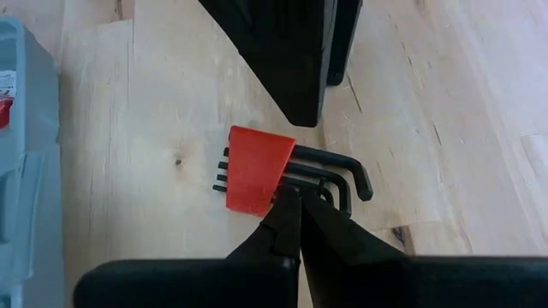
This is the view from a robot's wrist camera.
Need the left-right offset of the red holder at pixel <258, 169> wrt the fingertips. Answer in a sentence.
Relative to the jaws, the side-to-side position of the red holder at pixel <258, 169> is 17 millimeters left.
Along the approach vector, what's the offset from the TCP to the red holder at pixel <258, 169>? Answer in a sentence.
Ignoring sideways offset, the red holder at pixel <258, 169> is ahead of the fingertips along the gripper's pointing direction by 17 millimeters.
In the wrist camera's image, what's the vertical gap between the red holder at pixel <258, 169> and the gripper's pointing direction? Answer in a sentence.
In the end effector frame, the vertical misalignment between the approach axis and the red holder at pixel <258, 169> is 6 millimeters up.
